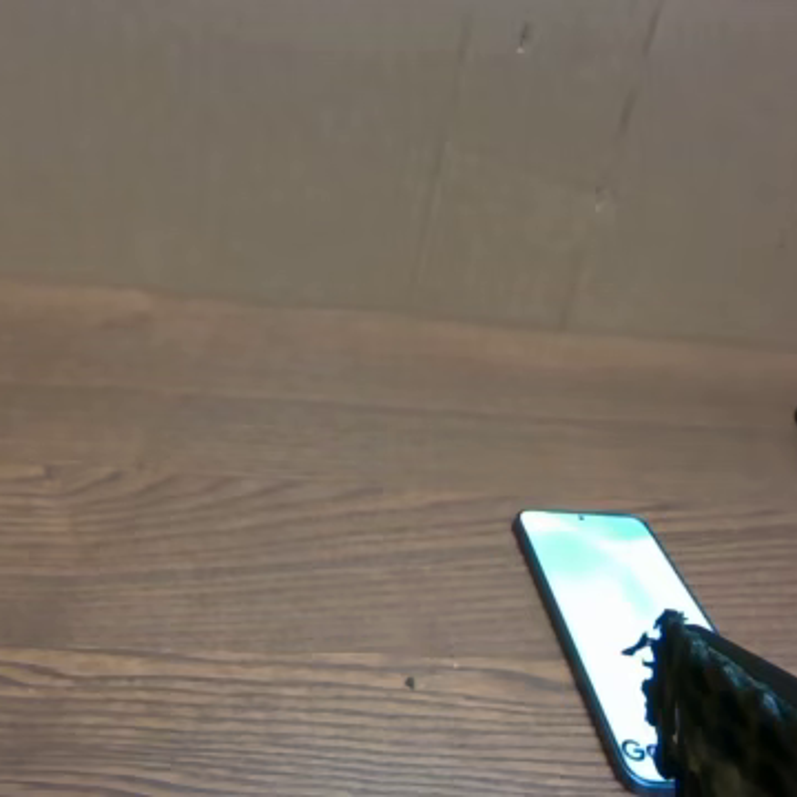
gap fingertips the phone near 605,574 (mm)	306
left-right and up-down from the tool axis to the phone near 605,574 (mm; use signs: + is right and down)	(146, 164)
